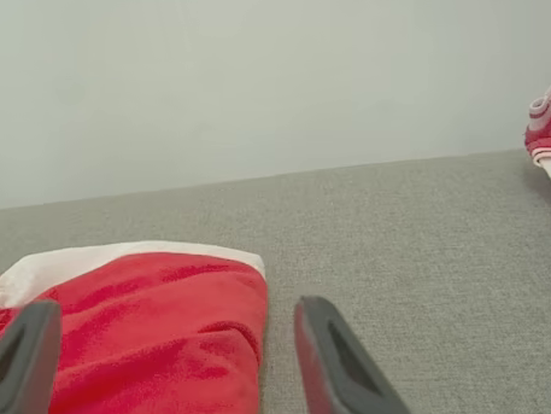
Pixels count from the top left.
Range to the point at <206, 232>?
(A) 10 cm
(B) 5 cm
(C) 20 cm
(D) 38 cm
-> D
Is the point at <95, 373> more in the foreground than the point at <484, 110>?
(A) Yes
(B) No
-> A
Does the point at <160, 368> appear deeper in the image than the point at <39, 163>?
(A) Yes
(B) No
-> B
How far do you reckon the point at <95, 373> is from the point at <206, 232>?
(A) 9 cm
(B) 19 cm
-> B
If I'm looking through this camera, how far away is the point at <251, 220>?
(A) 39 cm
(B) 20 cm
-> A
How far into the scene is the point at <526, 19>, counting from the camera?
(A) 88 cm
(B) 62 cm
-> B
